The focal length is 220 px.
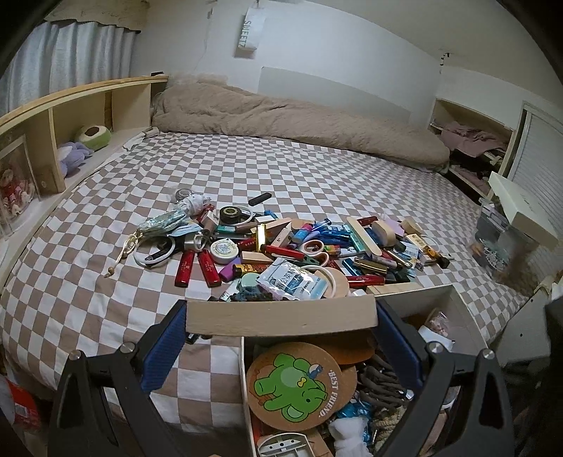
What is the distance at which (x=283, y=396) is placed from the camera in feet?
0.553

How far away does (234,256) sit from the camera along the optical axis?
374mm

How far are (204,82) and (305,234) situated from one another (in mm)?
1068

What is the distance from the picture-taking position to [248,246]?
16.01 inches

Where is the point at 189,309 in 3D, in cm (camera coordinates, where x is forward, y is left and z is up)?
(10.2, 4.7, -3.6)

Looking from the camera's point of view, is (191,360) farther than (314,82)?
No

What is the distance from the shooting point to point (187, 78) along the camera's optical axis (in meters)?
0.889

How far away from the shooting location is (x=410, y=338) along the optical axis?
72 millimetres

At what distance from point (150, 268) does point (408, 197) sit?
928 millimetres

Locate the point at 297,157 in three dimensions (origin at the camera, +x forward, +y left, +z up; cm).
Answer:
(87.3, -7.9, 35.5)

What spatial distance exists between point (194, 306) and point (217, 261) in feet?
0.882

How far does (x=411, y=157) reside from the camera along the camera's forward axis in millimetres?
1109

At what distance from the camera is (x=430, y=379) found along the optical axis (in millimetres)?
47

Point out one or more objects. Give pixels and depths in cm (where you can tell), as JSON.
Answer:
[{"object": "checkered bed", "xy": [316, 168], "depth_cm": 81.1}, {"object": "green elephant", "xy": [301, 385], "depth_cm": 17.4}, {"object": "container", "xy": [411, 289]}, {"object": "pale wooden slat", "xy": [281, 313], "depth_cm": 10.2}]

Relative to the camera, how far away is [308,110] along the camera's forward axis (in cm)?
107.5

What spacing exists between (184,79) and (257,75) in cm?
44.6

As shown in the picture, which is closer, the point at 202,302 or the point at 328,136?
the point at 202,302

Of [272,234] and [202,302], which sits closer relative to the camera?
[202,302]
